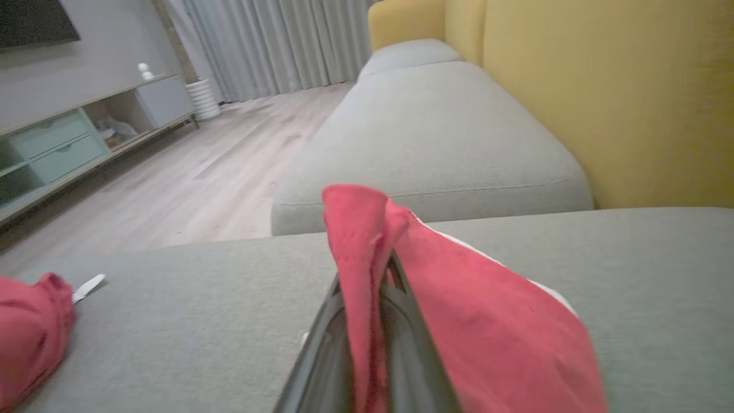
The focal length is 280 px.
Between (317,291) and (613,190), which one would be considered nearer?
(317,291)

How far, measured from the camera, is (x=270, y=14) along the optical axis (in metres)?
2.908

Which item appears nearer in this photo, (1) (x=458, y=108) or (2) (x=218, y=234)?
(1) (x=458, y=108)

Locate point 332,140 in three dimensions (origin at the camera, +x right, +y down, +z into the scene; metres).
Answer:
(-0.078, -0.201, 0.634)

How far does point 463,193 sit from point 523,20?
26.19 inches

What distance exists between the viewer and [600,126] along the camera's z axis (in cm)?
45.8

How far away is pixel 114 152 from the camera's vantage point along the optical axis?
1.890 metres

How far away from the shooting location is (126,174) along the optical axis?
77.74 inches

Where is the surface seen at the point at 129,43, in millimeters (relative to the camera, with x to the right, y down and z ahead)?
(-2046, -1601, 2315)

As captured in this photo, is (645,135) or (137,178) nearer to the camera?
(645,135)

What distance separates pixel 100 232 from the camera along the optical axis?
1.322 m

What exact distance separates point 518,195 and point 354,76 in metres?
3.273

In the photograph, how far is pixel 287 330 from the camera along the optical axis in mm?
228

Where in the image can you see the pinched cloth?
(367, 240)

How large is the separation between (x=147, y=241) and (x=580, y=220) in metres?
1.438

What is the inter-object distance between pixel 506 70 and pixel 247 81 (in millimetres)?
3303

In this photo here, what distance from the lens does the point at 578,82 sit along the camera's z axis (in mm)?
514

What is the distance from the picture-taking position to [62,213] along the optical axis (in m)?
1.635
